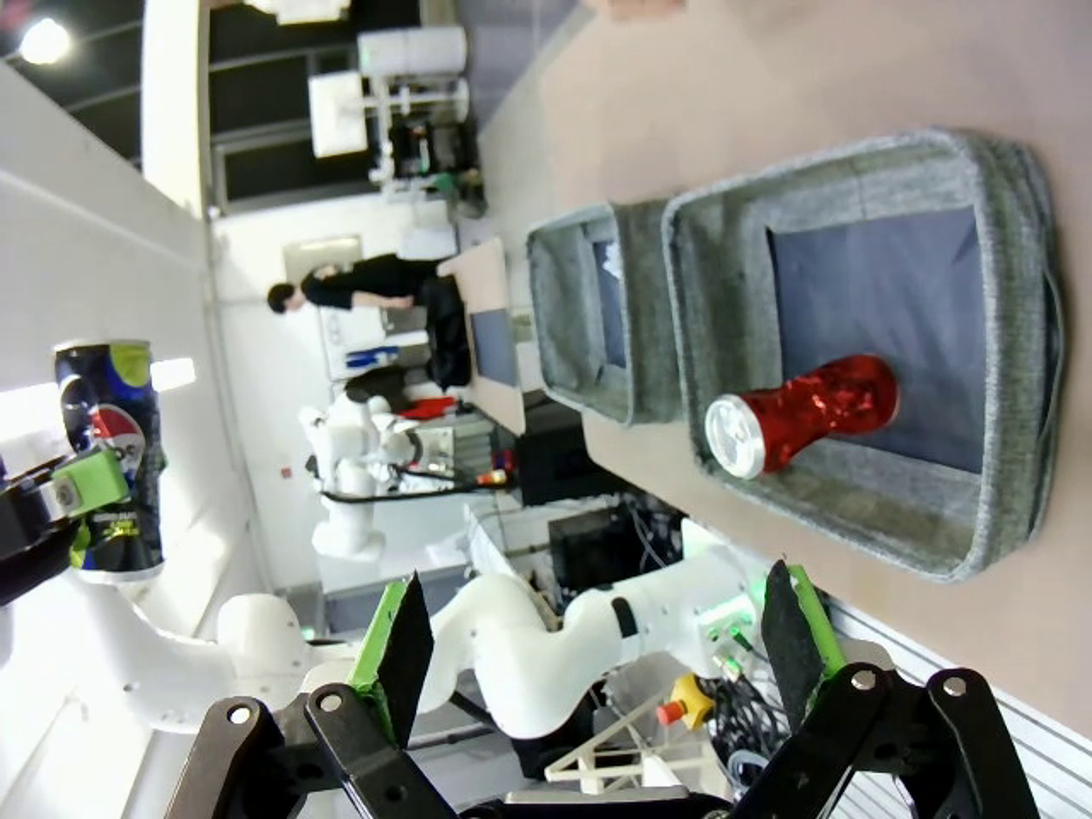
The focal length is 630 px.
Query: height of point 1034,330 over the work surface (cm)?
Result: It's 3.9 cm up.
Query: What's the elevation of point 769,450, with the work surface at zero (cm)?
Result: It's 11.9 cm up.
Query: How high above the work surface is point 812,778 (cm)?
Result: Its height is 28.6 cm.
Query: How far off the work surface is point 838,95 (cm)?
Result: Its height is 0.0 cm.
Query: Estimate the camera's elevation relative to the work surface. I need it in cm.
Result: It's 33.3 cm up.
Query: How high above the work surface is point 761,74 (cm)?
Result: It's 0.0 cm up.
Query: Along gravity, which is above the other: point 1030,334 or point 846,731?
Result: Point 846,731 is higher.
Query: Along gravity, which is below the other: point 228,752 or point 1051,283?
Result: It's point 1051,283.
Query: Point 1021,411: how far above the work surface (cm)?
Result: It's 4.6 cm up.
